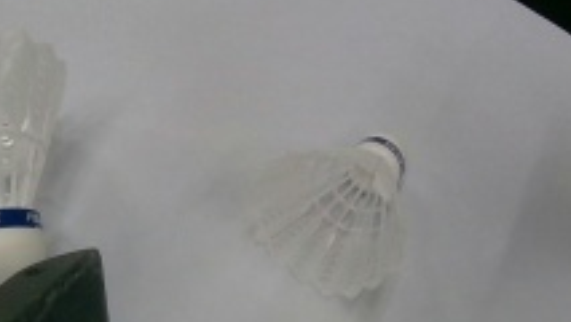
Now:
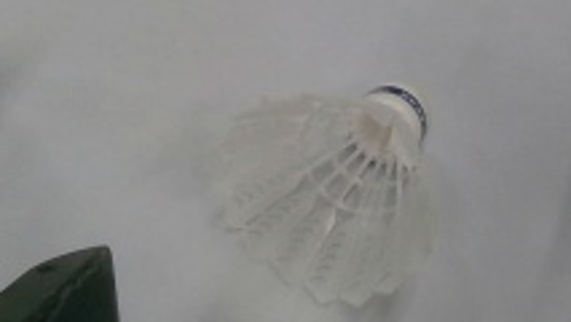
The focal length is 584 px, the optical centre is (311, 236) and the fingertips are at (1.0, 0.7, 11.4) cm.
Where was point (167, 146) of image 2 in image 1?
[212, 180]
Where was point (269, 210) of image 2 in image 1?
[287, 228]
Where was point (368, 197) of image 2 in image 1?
[360, 219]
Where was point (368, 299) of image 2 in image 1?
[359, 292]
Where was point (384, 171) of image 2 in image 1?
[372, 200]
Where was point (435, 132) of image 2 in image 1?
[412, 169]
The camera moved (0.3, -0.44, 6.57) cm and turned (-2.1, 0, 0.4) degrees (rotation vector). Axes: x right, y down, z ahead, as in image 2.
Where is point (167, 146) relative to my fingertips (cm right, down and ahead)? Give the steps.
In image 1: (212, 180)
Lens distortion: small
Without the rotation = (212, 180) rotated by (2.1, 0, -0.4) degrees = (211, 159)
Parallax in x = 211 − 167 = 44 px
Pixels from centre = 211 − 311 = -100 px
Depth = (focal length × move right − pixels from centre × move ahead) ÷ parallax = (584 × 0.3 − (-100) × 6.57) ÷ 44 = (175.2 − (-657)) ÷ 44 = 832.2 ÷ 44 = 18.9 cm
Right of the camera = (x − centre x) × depth ÷ focal length = (167 − 311) × 18.9 ÷ 584 = -4.7 cm
Down from the camera = (y − centre y) × depth ÷ focal length = (146 − 236) × 18.9 ÷ 584 = -2.9 cm
Offset = (right, down, depth) − fingertips = (-4.7, -2.9, 18.9) − (1.0, 0.7, 11.4) = (-5.7, -3.6, 7.5) cm
Between the fingers? no
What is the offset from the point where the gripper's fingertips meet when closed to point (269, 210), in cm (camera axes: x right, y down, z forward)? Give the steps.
In image 1: (287, 228)
Lens distortion: small
Without the rotation = (287, 228) rotated by (2.1, 0, -0.4) degrees = (287, 207)
Parallax in x = 287 − 269 = 18 px
Pixels from centre = 287 − 311 = -24 px
Depth = (focal length × move right − pixels from centre × move ahead) ÷ parallax = (584 × 0.3 − (-24) × 6.57) ÷ 18 = (175.2 − (-157.68)) ÷ 18 = 332.88 ÷ 18 = 18.5 cm
Right of the camera = (x − centre x) × depth ÷ focal length = (269 − 311) × 18.5 ÷ 584 = -1.3 cm
Down from the camera = (y − centre y) × depth ÷ focal length = (210 − 236) × 18.5 ÷ 584 = -0.8 cm
Offset = (right, down, depth) − fingertips = (-1.3, -0.8, 18.5) − (1.0, 0.7, 11.4) = (-2.3, -1.5, 7.1) cm
Between the fingers? no
